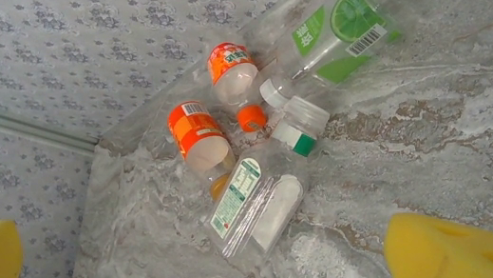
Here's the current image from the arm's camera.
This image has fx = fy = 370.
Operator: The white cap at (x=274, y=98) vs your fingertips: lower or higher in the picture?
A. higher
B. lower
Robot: A.
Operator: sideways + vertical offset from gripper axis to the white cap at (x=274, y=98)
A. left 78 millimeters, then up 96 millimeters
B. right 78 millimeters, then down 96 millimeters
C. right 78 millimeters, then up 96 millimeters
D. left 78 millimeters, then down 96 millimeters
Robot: B.
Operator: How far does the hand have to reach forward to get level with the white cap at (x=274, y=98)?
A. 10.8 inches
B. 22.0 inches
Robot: A.
